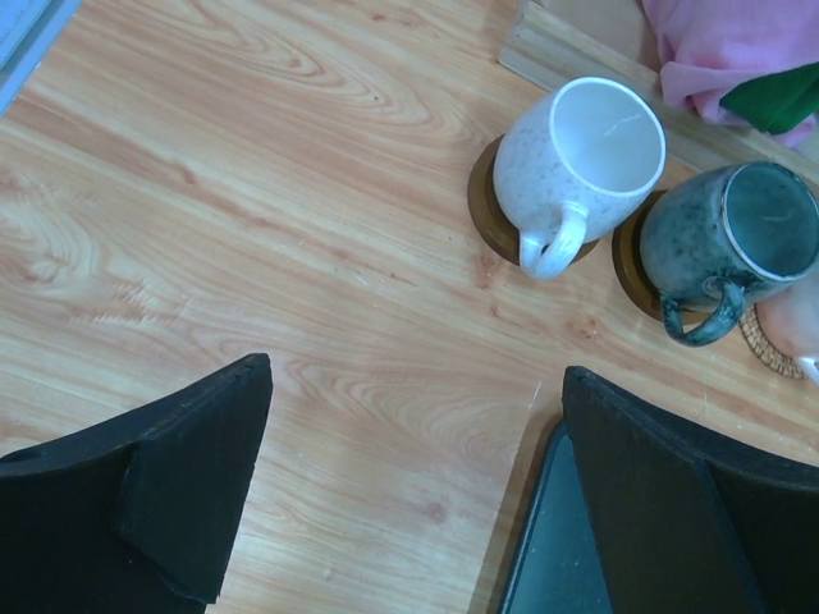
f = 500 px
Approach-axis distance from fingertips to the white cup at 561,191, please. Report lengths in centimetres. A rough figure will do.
16 centimetres.
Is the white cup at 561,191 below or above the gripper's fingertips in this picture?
Above.
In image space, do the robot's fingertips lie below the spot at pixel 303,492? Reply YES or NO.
NO.
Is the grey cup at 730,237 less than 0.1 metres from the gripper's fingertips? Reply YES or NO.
NO.
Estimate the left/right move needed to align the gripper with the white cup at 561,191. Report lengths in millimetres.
Right 80 millimetres.
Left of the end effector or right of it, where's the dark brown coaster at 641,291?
Right.
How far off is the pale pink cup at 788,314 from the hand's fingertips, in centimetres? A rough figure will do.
35 centimetres.
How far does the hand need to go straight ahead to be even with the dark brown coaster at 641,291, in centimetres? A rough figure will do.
18 centimetres.
